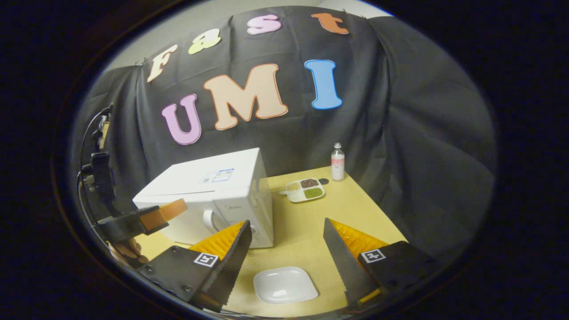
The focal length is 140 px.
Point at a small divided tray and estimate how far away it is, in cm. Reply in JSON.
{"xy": [305, 189], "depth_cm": 60.6}
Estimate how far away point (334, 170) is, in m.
0.605
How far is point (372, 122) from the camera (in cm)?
63.9
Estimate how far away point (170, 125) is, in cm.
60.5
